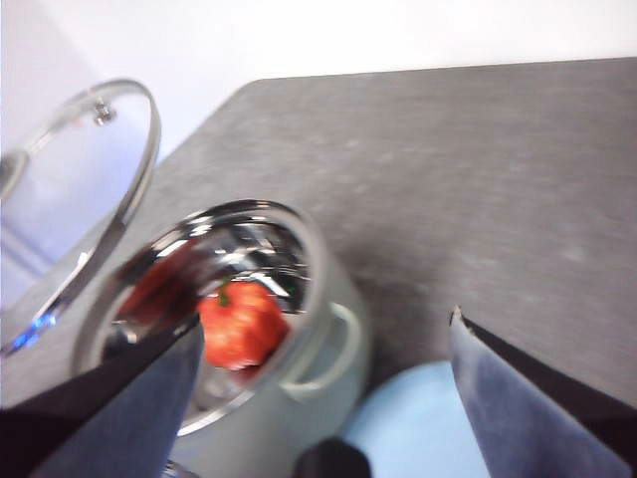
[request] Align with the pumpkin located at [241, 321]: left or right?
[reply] left
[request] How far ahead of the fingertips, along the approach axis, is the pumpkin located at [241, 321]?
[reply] 22.6 cm
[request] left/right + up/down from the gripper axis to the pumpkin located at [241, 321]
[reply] 7.4 cm left / 13.9 cm down
